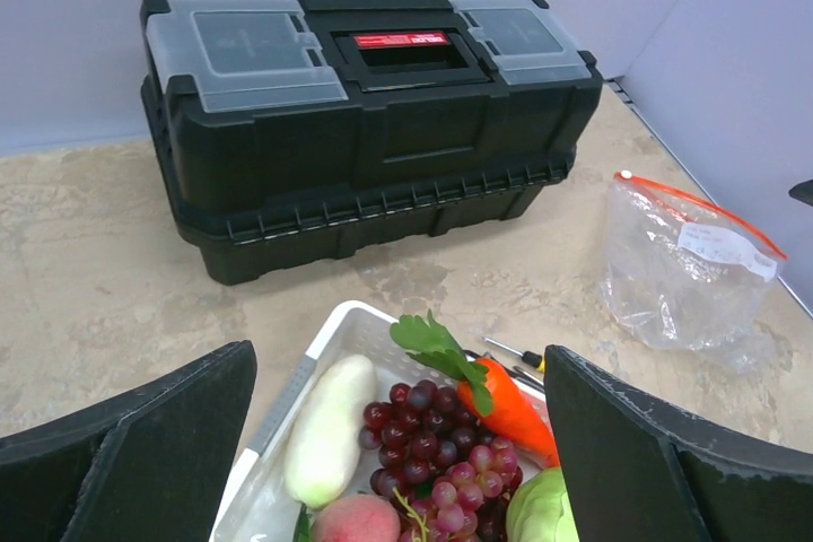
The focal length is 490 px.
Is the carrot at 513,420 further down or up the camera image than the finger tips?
The carrot at 513,420 is further down in the camera image.
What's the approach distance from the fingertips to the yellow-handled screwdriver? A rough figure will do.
20 cm.
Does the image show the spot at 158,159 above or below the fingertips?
In the image, the spot at 158,159 is above the fingertips.
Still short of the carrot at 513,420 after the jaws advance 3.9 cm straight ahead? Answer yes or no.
yes
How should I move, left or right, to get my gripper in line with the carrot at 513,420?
Right, judging by the image.
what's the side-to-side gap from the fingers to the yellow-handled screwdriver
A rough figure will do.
Probably 12 cm right.
